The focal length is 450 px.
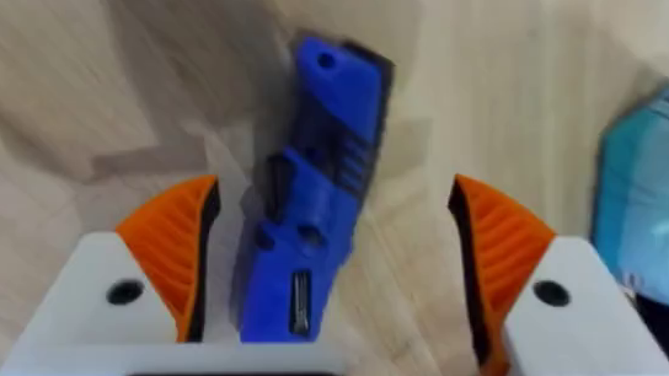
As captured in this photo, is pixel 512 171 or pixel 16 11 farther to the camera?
pixel 512 171

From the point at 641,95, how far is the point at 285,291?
1.000ft

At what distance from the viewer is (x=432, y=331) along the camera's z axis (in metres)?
0.401

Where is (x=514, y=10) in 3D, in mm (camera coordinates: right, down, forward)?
(97, -96, 240)

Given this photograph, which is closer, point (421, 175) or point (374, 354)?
point (421, 175)

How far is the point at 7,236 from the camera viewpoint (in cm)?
19.2

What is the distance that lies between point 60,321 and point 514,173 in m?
0.293

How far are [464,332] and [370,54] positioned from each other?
1.035 ft

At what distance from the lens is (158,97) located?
0.610ft

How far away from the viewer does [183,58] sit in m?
0.181

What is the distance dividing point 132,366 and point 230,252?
0.495ft

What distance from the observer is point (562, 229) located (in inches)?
15.84

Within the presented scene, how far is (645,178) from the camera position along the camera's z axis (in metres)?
0.339

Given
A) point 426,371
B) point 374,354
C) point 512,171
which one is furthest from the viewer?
point 426,371

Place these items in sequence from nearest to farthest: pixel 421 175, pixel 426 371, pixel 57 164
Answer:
1. pixel 57 164
2. pixel 421 175
3. pixel 426 371

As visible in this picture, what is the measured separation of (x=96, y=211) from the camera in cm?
20.3

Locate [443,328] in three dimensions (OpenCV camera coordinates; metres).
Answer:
(0.097, 0.126, 0.407)

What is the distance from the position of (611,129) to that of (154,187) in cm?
33.0

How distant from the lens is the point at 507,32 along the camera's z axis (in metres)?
0.247

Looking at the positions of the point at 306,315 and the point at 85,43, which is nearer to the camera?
the point at 85,43

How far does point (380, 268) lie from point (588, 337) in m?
0.208

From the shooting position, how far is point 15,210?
0.187m

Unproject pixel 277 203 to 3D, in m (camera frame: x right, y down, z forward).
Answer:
(-0.026, 0.007, 0.202)
